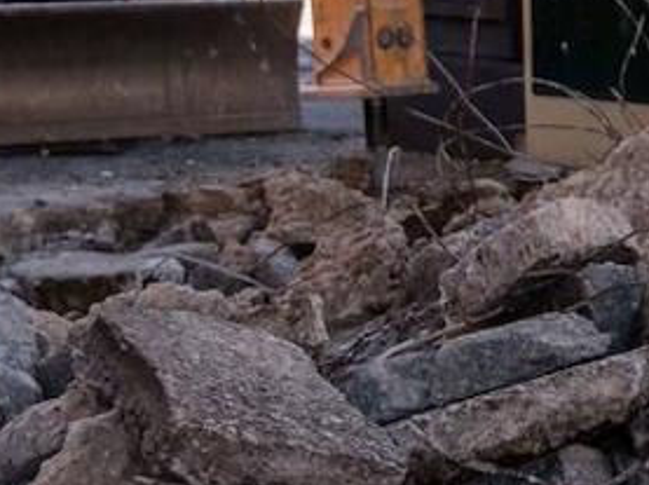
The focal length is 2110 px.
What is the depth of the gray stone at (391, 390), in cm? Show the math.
Edge pixels: (341, 388), (429, 388)
Real span ≈ 15.2 cm
Span in the image = 429 − 341 = 88 px
Distance = focal length × real span ÷ span in the image = 2110 × 15.2 ÷ 88 = 364.5 cm
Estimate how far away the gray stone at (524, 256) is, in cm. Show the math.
Edge pixels: (441, 305), (620, 210)
Real span ≈ 37.8 cm
Span in the image = √((620 − 441)² + (305 − 210)²) = 203 px
Distance = focal length × real span ÷ span in the image = 2110 × 37.8 ÷ 203 = 392.9 cm
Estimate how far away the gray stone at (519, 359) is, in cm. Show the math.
Edge pixels: (427, 387), (608, 334)
Real span ≈ 32.6 cm
Span in the image = √((608 − 427)² + (387 − 334)²) = 189 px
Distance = focal length × real span ÷ span in the image = 2110 × 32.6 ÷ 189 = 363.9 cm
